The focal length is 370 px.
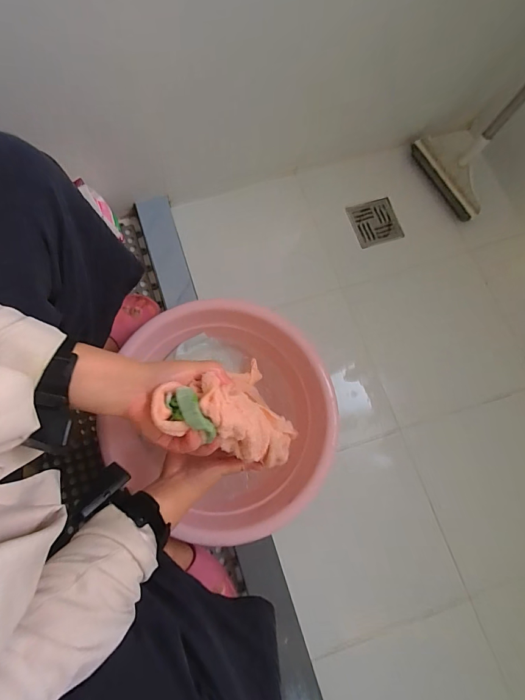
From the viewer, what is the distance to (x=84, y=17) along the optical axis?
0.390 meters

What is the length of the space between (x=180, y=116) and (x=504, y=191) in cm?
68.3

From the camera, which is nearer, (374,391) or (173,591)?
(173,591)

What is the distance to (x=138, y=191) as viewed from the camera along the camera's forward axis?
28.16 inches

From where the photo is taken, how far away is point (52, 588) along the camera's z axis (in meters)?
0.300

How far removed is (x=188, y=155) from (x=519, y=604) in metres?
1.095

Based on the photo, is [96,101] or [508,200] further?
[508,200]

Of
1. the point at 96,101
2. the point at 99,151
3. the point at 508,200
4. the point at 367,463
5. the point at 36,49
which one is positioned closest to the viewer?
the point at 36,49

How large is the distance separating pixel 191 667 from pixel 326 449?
0.322m

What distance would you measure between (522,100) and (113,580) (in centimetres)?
97.2

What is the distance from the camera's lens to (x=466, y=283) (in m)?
0.883

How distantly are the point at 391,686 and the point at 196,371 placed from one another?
0.902 m

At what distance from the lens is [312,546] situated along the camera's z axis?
71.8cm

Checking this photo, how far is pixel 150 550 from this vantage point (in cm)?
37.8

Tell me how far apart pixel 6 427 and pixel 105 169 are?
0.545 meters

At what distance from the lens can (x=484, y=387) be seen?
0.827 metres

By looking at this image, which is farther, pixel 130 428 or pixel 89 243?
pixel 130 428

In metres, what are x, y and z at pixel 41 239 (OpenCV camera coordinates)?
(-0.216, -0.106, 0.326)

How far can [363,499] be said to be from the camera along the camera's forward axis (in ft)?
2.488

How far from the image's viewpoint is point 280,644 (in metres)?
0.635

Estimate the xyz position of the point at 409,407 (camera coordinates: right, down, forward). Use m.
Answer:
(0.283, 0.114, 0.823)

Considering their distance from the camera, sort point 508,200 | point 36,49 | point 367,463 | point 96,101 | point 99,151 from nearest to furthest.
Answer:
point 36,49 < point 96,101 < point 99,151 < point 367,463 < point 508,200

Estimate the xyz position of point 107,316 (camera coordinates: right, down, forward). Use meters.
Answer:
(-0.247, -0.052, 0.540)
